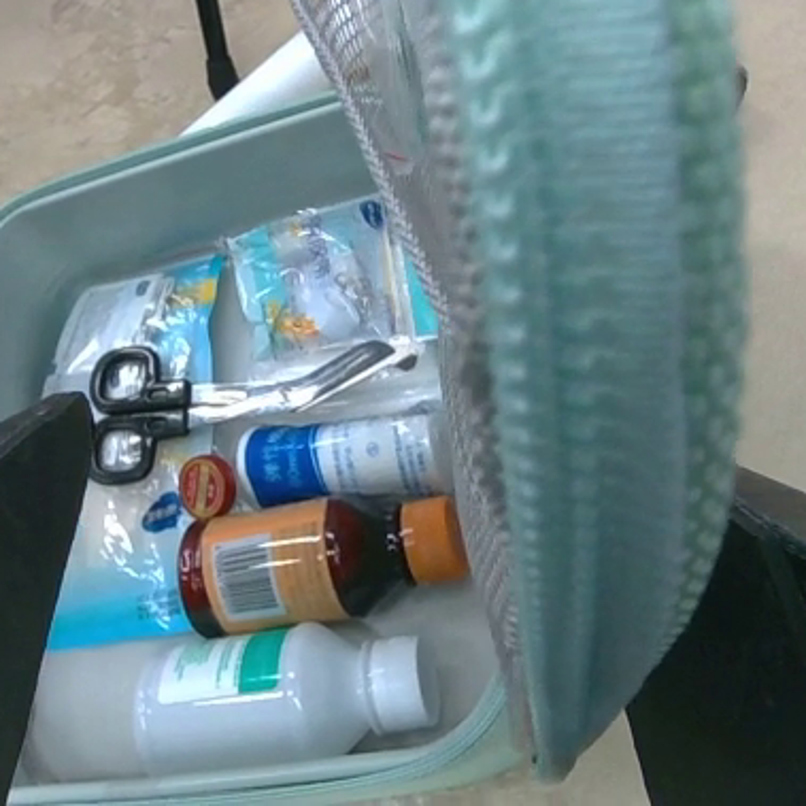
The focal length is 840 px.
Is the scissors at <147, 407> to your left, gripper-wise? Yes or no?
Yes.

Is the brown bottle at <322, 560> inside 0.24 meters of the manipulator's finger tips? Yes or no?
Yes.

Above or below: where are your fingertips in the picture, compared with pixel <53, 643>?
Above.

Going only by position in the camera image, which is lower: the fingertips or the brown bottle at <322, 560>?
The brown bottle at <322, 560>.

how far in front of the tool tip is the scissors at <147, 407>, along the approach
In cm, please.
11.4 centimeters.

